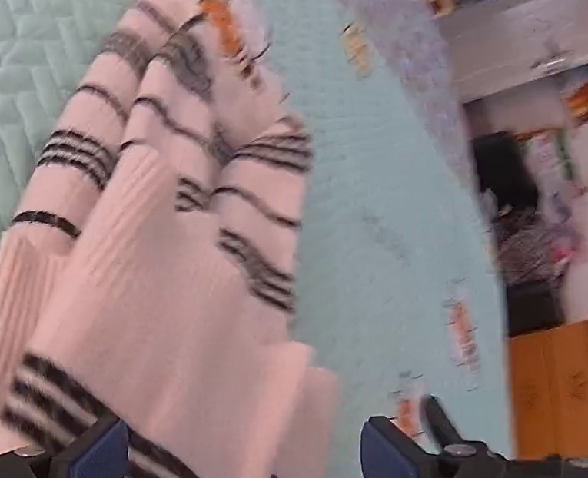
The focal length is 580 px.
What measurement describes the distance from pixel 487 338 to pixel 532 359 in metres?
0.718

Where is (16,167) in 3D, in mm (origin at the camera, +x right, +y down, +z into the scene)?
(-124, -34, 235)

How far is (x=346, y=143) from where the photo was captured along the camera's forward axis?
0.616 metres

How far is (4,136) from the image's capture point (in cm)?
23.5

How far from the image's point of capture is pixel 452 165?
3.677 ft

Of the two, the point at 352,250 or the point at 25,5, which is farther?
the point at 352,250

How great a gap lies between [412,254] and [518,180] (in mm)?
1470

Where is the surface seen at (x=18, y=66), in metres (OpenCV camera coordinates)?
(-0.134, -0.089, 0.252)

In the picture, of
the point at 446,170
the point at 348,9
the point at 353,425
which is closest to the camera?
the point at 353,425

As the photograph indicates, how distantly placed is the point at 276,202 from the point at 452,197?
0.712m

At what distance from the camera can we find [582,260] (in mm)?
2157

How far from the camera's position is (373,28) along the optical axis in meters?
0.933

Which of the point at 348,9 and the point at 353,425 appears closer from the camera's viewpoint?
the point at 353,425

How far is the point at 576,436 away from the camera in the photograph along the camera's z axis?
1.354 m

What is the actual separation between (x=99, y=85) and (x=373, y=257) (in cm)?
36.9

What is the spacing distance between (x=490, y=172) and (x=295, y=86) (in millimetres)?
1605

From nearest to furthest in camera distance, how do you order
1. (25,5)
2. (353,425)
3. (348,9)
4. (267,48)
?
(25,5), (353,425), (267,48), (348,9)

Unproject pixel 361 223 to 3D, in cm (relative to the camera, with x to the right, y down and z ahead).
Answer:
(6.9, -1.6, 58.3)

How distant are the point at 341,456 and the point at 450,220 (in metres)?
0.610

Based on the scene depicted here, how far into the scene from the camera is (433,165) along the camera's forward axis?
0.961 metres

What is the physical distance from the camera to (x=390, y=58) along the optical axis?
3.168 ft

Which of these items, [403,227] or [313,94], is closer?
[313,94]

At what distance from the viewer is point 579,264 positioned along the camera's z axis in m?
2.161
